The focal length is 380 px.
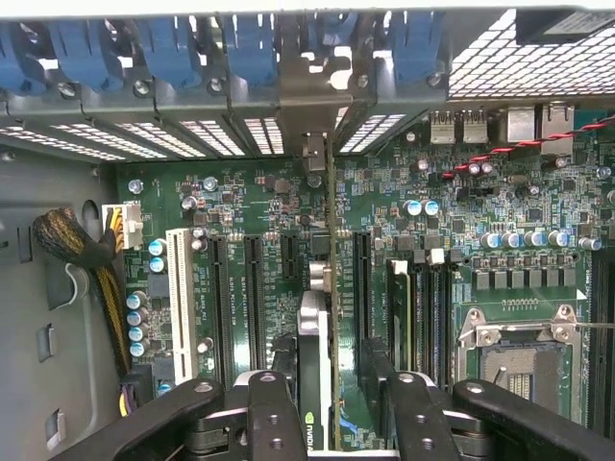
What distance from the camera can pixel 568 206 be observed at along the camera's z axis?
8.66 inches

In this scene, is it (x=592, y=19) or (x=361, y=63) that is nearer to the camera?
(x=592, y=19)

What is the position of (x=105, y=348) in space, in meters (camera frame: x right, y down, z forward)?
(-0.109, 0.061, 0.203)

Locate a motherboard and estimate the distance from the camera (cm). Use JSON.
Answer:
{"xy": [480, 222], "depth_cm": 21.9}

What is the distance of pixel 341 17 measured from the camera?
0.091 meters

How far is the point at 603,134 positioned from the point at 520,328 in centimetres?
12.3

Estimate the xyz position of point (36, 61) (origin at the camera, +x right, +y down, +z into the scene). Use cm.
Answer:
(-6.9, -4.4, 9.5)

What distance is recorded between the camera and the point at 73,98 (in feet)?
0.335

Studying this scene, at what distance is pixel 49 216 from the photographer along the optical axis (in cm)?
14.7

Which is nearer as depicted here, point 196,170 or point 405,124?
point 405,124

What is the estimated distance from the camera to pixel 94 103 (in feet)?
0.336

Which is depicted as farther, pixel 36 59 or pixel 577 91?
pixel 577 91

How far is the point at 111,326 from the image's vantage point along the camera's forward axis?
0.671 ft

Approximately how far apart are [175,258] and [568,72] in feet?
0.642

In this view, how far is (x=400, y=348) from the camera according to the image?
0.693 feet

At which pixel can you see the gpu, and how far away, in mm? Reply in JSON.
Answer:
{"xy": [315, 366], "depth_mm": 140}

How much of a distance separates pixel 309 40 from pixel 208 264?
5.68 inches

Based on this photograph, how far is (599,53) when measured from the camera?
0.418 ft

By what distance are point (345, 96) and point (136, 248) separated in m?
0.157
